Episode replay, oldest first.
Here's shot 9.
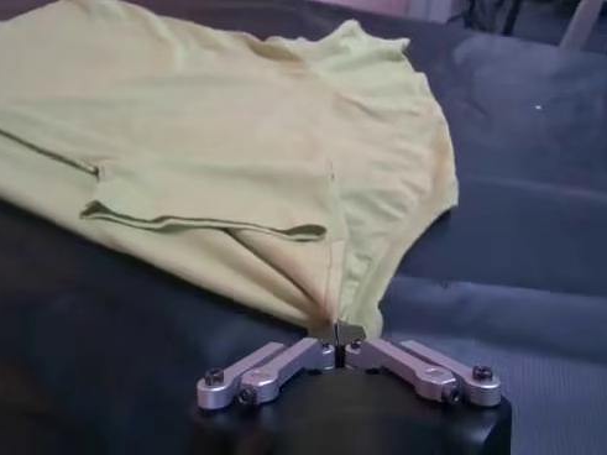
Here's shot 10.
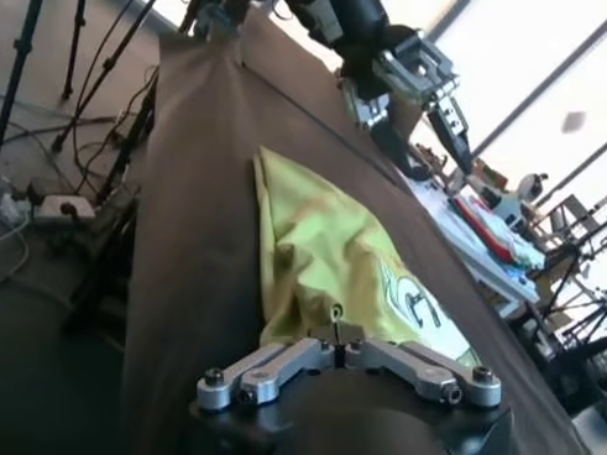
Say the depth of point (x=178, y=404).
7.5 inches
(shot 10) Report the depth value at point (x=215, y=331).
9.0 inches
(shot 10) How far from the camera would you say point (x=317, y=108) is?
30.8 inches
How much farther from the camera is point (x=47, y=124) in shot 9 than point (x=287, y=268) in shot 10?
3.5 inches
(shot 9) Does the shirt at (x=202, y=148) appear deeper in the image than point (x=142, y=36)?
no
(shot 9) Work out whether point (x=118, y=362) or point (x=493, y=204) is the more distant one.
point (x=493, y=204)
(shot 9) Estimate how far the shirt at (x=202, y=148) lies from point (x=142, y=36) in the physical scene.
8.2 inches
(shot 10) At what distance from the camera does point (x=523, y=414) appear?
16.7 inches
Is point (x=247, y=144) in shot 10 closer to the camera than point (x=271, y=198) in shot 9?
no
